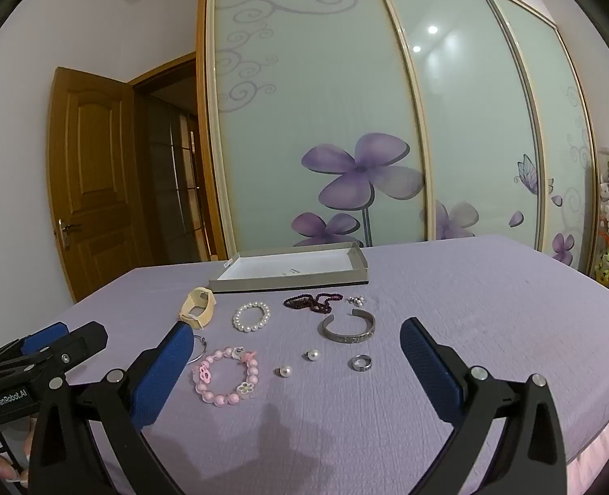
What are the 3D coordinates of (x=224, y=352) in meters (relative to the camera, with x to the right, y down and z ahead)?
(-0.093, 0.122, 0.262)

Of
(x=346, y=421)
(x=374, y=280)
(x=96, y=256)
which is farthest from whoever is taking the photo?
(x=96, y=256)

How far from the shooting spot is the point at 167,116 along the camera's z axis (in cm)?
210.6

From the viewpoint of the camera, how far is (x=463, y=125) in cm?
83.0

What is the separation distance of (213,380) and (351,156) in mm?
867

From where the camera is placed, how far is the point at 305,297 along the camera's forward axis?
400mm

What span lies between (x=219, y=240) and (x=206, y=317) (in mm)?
686

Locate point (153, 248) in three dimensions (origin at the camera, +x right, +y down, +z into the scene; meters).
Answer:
(-1.262, 0.009, 1.814)

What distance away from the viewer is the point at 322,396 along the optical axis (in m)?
0.198

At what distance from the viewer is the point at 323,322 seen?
0.307 metres

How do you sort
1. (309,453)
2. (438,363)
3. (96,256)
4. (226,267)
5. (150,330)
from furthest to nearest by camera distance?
(96,256), (226,267), (150,330), (309,453), (438,363)

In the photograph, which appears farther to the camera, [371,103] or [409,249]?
[371,103]

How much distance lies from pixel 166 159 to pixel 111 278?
141.0 cm

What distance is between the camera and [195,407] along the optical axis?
0.185 m

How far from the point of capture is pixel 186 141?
103.23 inches

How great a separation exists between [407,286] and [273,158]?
715 mm

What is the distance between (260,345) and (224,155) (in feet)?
2.727

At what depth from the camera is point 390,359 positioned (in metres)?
0.232

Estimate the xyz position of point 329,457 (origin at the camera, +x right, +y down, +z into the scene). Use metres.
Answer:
(0.020, 0.153, 0.134)

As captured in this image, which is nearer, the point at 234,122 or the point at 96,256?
the point at 234,122

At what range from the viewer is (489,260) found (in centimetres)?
42.7

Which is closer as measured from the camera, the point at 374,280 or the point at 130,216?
the point at 374,280

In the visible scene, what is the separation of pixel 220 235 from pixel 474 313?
0.917 meters
